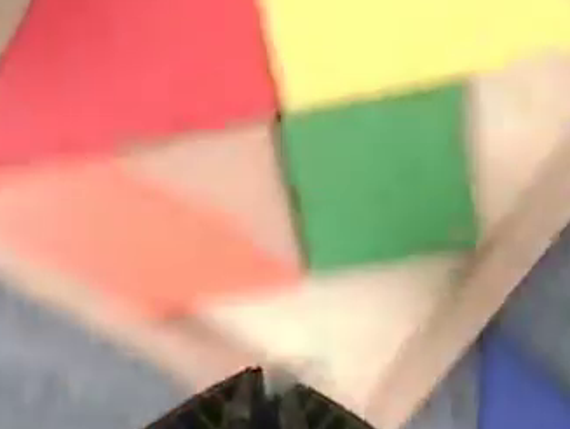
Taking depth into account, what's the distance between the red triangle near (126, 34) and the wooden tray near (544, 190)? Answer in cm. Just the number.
9.2
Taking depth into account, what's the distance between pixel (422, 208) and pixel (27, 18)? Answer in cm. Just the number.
8.8
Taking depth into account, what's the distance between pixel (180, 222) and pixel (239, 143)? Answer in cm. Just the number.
2.1
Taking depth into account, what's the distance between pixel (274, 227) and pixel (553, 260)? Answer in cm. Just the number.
6.4
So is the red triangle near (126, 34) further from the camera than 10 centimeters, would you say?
Yes.
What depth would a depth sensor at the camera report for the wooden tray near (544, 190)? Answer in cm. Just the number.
16.8
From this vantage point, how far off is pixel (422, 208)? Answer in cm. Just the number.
16.8
